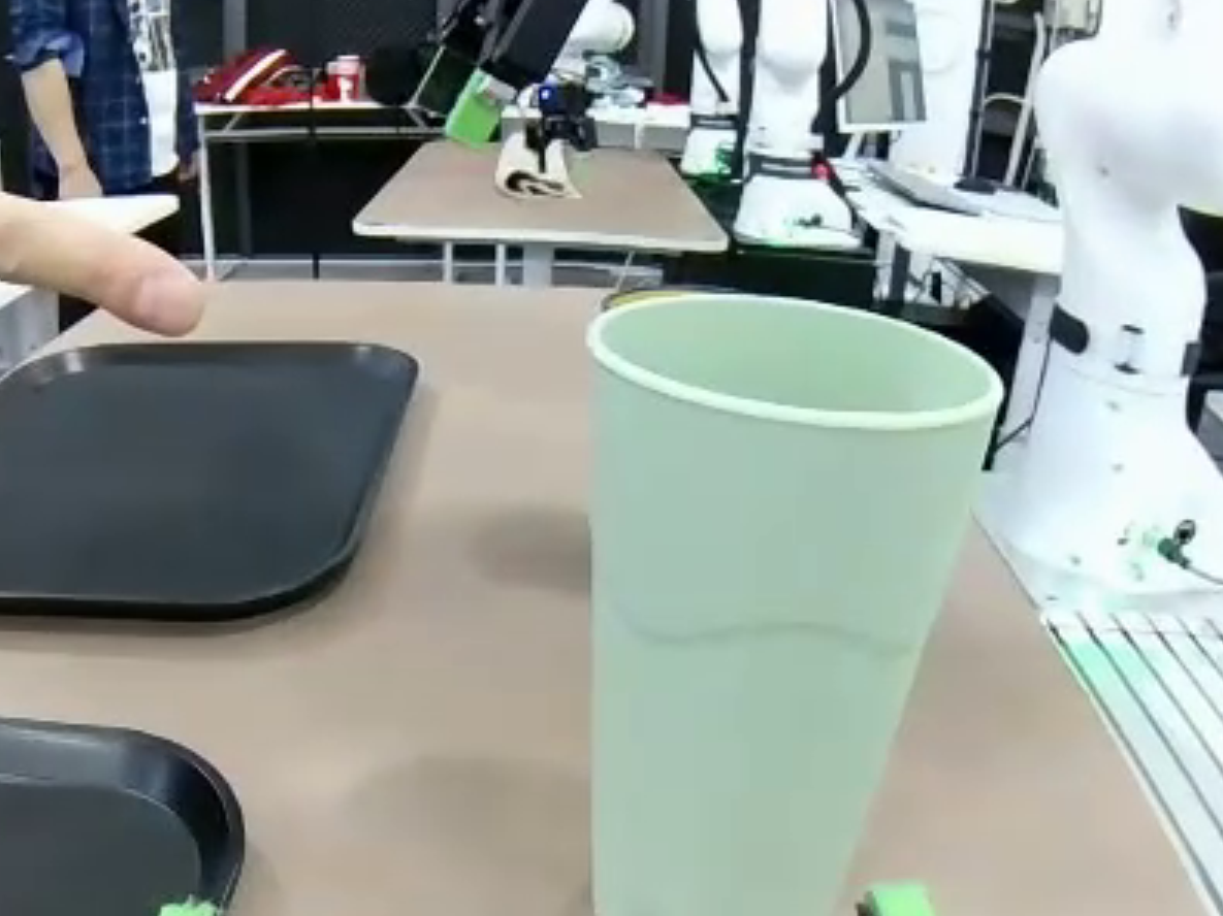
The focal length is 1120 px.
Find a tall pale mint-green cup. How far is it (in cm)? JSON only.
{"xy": [787, 447], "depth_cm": 19.6}
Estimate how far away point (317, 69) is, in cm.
398.2
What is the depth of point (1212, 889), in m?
0.502
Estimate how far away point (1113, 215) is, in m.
0.679
